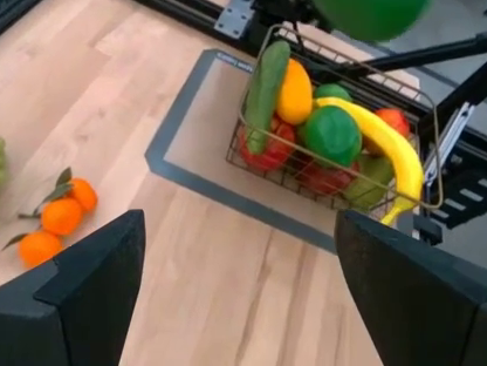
Query: Quick one: the cucumber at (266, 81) narrower than 2 cm?
A. Yes B. No
Result: B.
Query: On screen, must the cucumber move down or up to reach the basket at (310, 175)?
A. up B. down
Result: B.
Query: Is the banana down or up from the cucumber as it appears in the image?
A. up B. down
Result: B.
Query: Horizontally in the photo, is the path from the banana to the cucumber to the right or to the left?
A. right B. left
Result: B.
